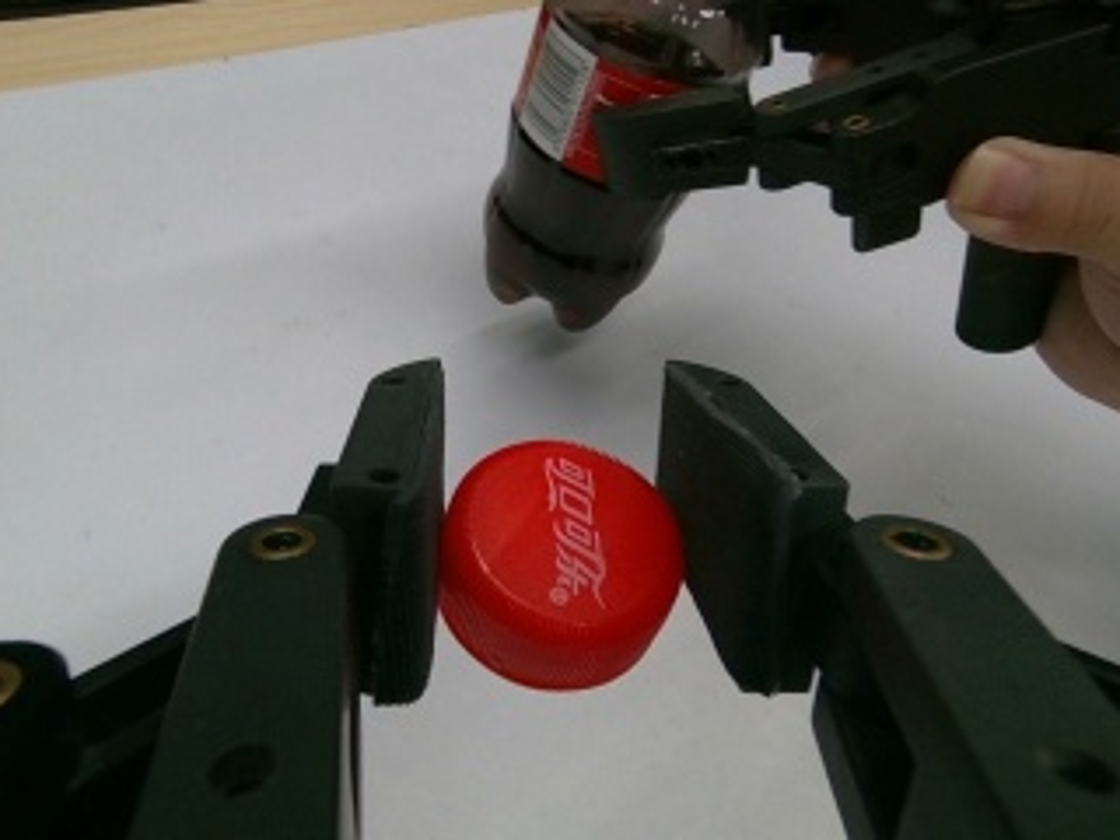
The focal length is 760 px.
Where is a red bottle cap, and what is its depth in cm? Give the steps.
Pixel: (561, 565)
Edge pixels: (554, 691), (568, 443)
Apparent span = √((568 − 554)² + (691 − 443)²) = 248 px
Actual span ≈ 3.0 cm
Depth = focal length × actual span / apparent span = 760 × 3.0 / 248 = 9.2 cm
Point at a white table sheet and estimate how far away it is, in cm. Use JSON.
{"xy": [22, 351], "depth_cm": 25.2}
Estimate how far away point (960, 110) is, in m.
0.163
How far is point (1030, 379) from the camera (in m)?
0.367
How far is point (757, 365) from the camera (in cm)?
32.9
